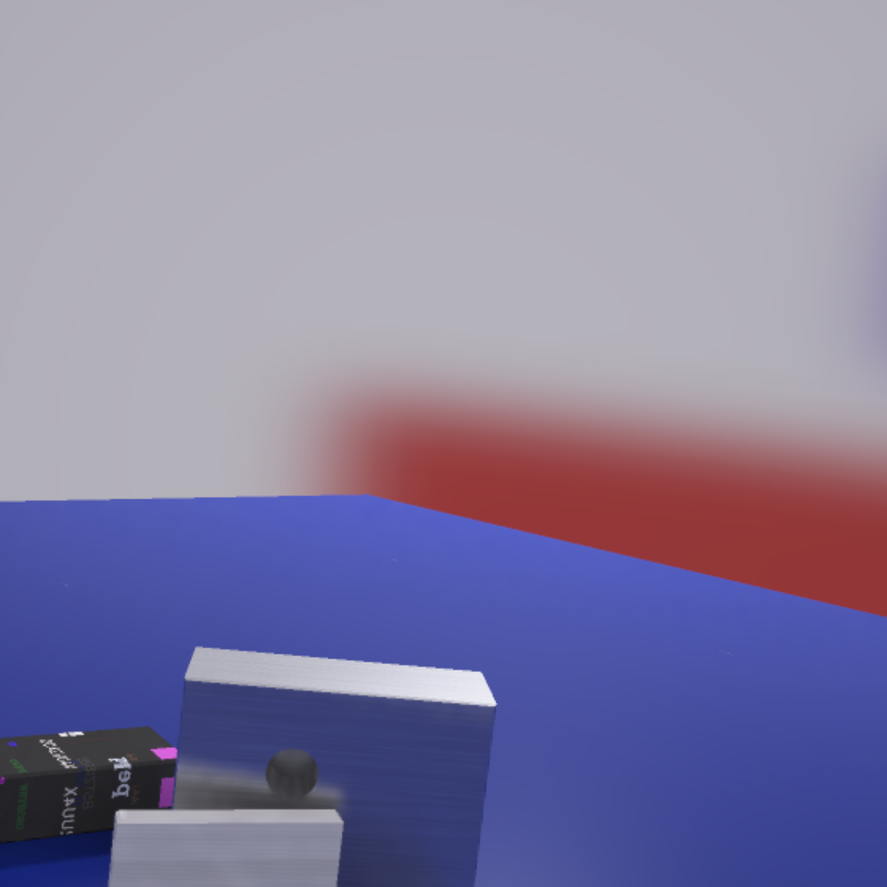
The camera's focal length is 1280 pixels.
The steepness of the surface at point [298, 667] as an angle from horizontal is 0 degrees.
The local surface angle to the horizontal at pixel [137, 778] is 90 degrees.
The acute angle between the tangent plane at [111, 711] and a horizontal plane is 0 degrees.
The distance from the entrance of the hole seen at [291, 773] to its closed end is 15 mm.
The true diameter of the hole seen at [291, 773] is 12 mm.
